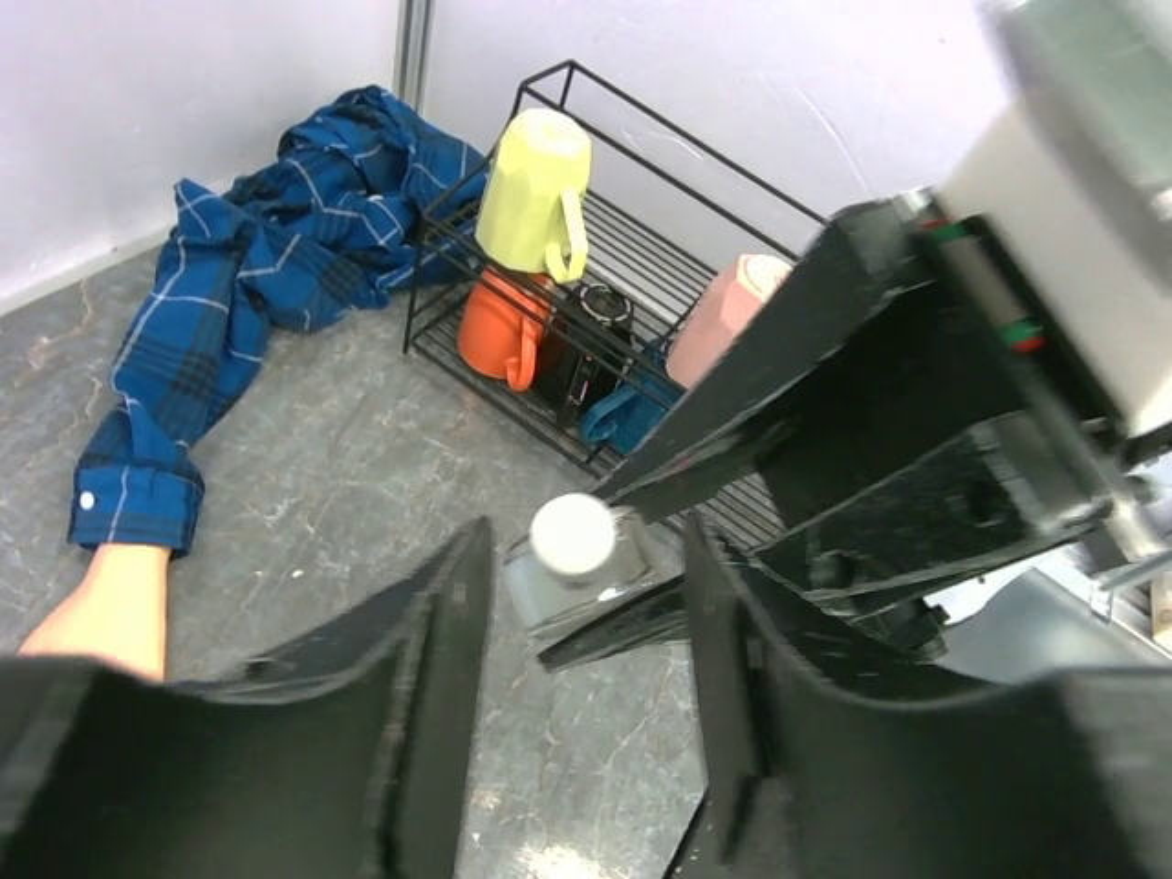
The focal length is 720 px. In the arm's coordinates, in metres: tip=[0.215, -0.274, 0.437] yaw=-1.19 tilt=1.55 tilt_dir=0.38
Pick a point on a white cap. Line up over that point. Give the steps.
White cap: at (572, 531)
Spot straight below the gripper: (588, 531)
Error right in the image ≈ -0.007 m
Error up in the image ≈ -0.009 m
Image right, in the arm's axes = (cos(yaw), sin(yaw)) = (cos(-1.19), sin(-1.19)) = (0.372, -0.928)
Image up, in the arm's axes = (-sin(yaw), cos(yaw)) = (0.928, 0.372)
Move = error right × image right + error up × image up = -0.007 × (0.372, -0.928) + (-0.009) × (0.928, 0.372) = (-0.011, 0.003) m
Target = tip + move = (0.215, -0.274) + (-0.011, 0.003) = (0.204, -0.271) m
Length of the move = √((-0.011)² + 0.003²) = 0.011 m
Lined up before moving (within 0.02 m)? 0.011 < 0.02, so yes
